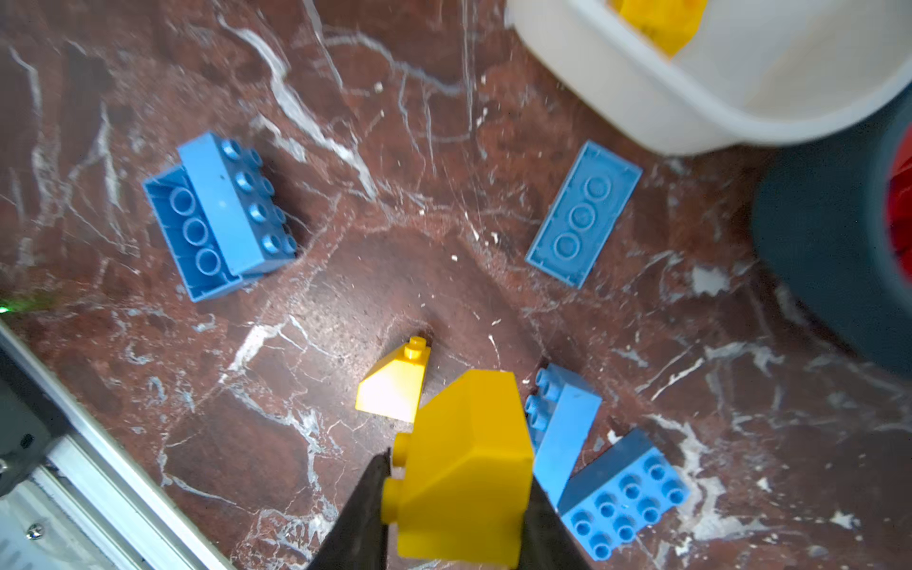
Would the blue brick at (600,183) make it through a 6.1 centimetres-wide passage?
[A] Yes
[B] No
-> [A] Yes
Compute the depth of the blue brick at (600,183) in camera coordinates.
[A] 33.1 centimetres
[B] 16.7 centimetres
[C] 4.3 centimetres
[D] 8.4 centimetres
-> [B] 16.7 centimetres
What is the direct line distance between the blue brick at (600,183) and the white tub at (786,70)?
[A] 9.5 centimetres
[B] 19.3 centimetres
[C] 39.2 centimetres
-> [A] 9.5 centimetres
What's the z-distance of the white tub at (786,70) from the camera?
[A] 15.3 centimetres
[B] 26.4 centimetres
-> [A] 15.3 centimetres
